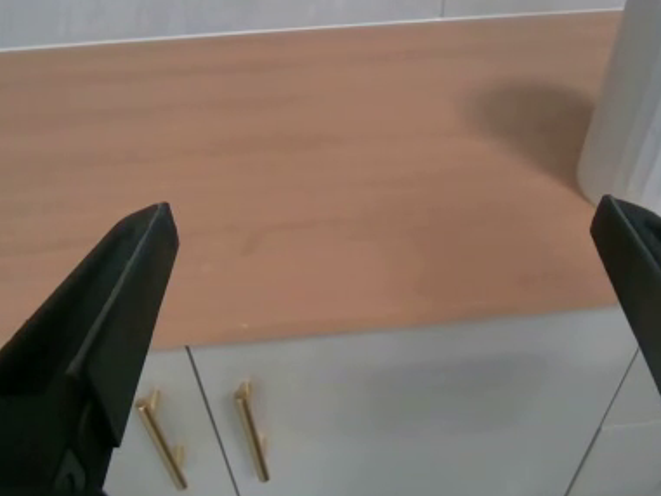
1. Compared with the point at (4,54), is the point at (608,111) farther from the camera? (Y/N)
N
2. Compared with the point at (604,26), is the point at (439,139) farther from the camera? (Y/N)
N
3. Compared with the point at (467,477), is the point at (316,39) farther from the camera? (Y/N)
Y
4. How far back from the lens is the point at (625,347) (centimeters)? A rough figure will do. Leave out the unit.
49
